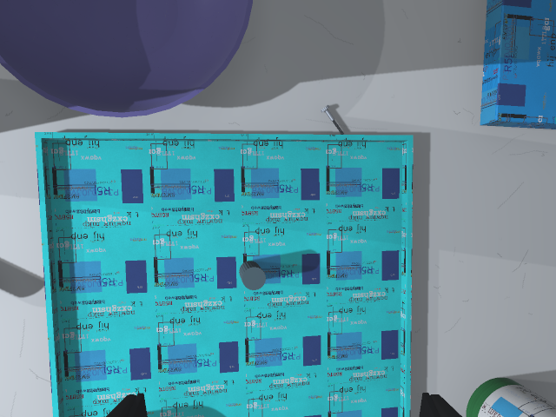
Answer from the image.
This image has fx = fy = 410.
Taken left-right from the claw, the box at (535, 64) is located 19.8 centimeters right.
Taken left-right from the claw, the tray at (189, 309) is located 6.8 centimeters left.
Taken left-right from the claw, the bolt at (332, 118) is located 3.9 centimeters right.
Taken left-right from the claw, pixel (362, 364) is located 6.7 centimeters right.
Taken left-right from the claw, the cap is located 2.0 centimeters left.
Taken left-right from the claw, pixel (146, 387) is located 10.1 centimeters left.
